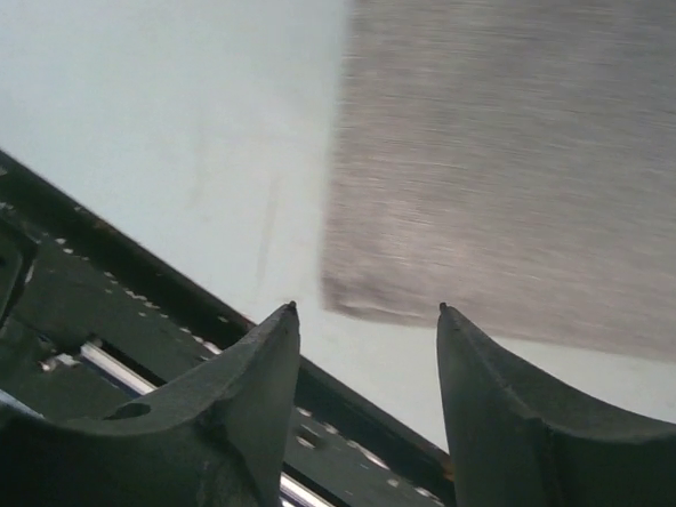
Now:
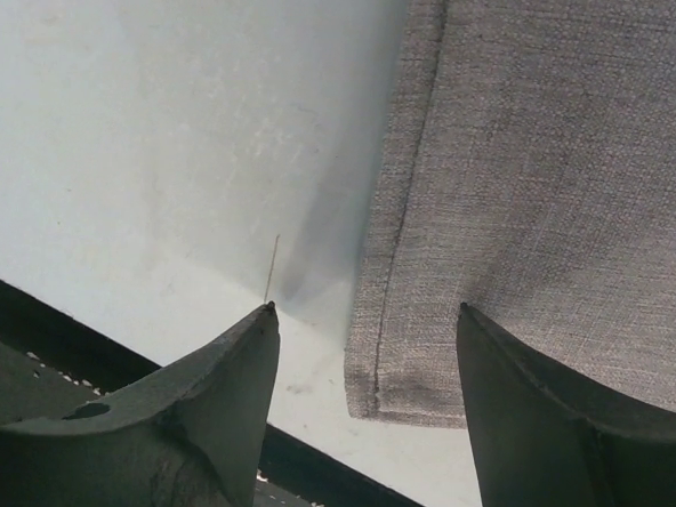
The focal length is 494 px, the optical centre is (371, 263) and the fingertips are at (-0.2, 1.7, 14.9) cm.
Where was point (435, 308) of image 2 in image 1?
[380, 227]
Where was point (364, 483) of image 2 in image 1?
[339, 388]
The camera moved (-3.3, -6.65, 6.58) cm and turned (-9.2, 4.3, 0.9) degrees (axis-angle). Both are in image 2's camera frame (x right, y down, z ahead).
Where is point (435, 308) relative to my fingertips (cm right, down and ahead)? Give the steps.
Same point in image 1: (380, 227)
Lens distortion: small
Without the rotation = (380, 227) rotated by (9.2, -4.3, -0.9) degrees = (341, 146)
Shift in y = 146 − 308 = -162 px
Pixels from centre = 146 − 263 = -117 px
Depth = (focal length × move down − pixels from centre × move ahead) / shift = (494 × (-6.65) − (-117) × 6.58) / (-162) = (-3285.1 − (-769.86)) / (-162) = -2515.24 / (-162) = 15.5 cm
Right of the camera = (x − centre x) × depth / focal length = (435 − 371) × 15.5 / 494 = 2.0 cm
Down from the camera = (y − centre y) × depth / focal length = (308 − 263) × 15.5 / 494 = 1.4 cm
Offset = (right, down, depth) − fingertips = (2.0, 1.4, 15.5) − (-0.2, 1.7, 14.9) = (2.2, -0.3, 0.6) cm
If I closed now, would that point be between the fingertips? maybe
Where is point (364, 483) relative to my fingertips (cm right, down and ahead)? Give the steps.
Same point in image 1: (339, 388)
Lens distortion: small
Without the rotation = (339, 388) rotated by (9.2, -4.3, -0.9) degrees = (304, 308)
Shift in y = 308 − 483 = -175 px
Pixels from centre = 308 − 263 = 45 px
Depth = (focal length × move down − pixels from centre × move ahead) / shift = (494 × (-6.65) − 45 × 6.58) / (-175) = (-3285.1 − 296.1) / (-175) = -3581.2 / (-175) = 20.5 cm
Right of the camera = (x − centre x) × depth / focal length = (364 − 371) × 20.5 / 494 = -0.3 cm
Down from the camera = (y − centre y) × depth / focal length = (483 − 263) × 20.5 / 494 = 9.1 cm
Offset = (right, down, depth) − fingertips = (-0.3, 9.1, 20.5) − (-0.2, 1.7, 14.9) = (-0.1, 7.4, 5.6) cm
If I closed now, would that point be between the fingertips? no
